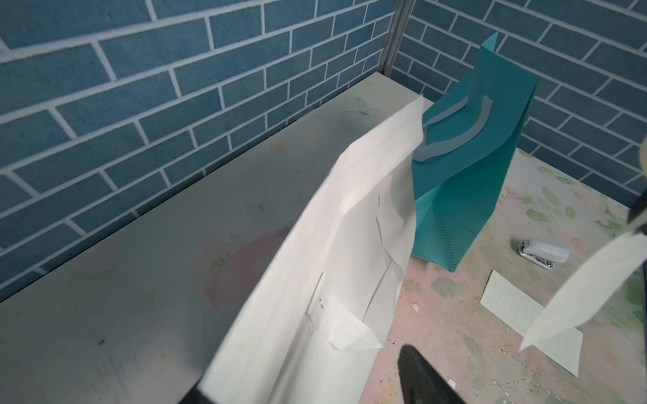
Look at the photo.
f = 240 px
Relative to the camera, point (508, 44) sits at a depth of twenty-three inches.
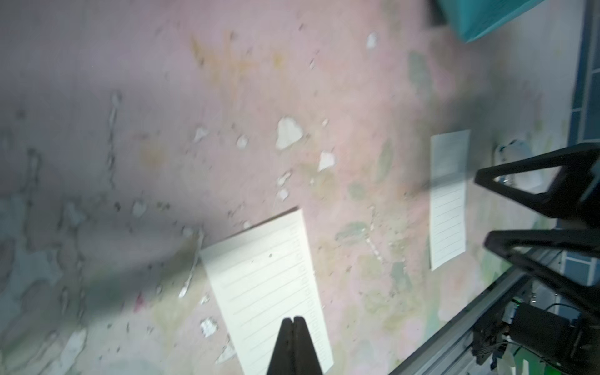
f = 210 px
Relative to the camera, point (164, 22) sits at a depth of four inches.
